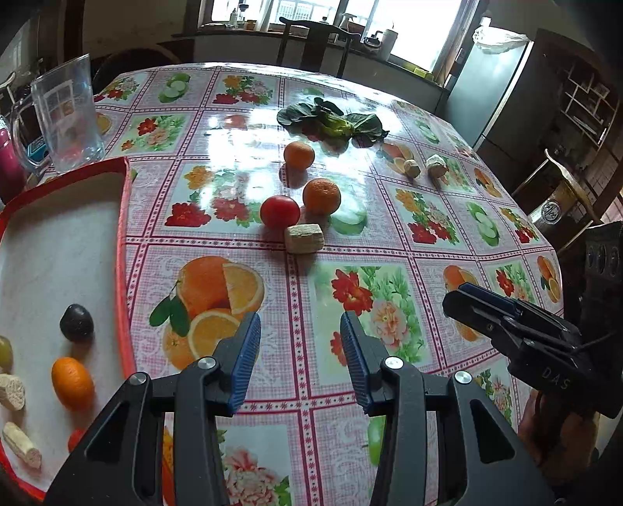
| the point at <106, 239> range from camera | 15.9 centimetres |
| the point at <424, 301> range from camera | 19.9 centimetres |
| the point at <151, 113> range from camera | 27.1 centimetres |
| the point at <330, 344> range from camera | 16.0 centimetres |
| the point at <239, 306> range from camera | 16.1 centimetres |
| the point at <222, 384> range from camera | 7.1 centimetres |
